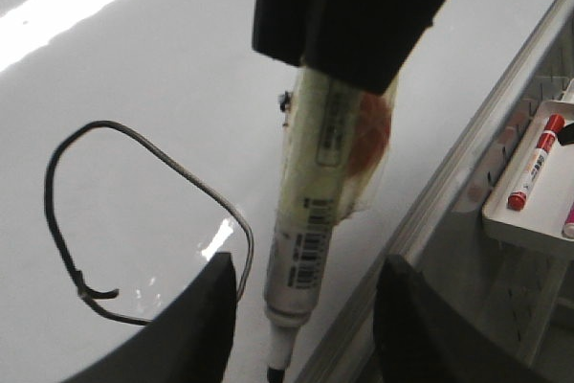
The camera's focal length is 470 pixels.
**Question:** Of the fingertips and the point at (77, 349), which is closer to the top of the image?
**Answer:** the fingertips

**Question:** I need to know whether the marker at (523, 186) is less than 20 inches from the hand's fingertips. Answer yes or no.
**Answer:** yes

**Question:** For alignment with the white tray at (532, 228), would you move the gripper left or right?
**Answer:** right

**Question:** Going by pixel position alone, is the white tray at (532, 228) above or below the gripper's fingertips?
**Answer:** above

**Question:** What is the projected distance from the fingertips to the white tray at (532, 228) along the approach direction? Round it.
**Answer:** 11 inches

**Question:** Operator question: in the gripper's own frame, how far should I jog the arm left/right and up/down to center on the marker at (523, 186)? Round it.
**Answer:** 9 inches to the right, then 5 inches down

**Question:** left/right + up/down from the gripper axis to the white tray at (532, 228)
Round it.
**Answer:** 8 inches to the right, then 6 inches down

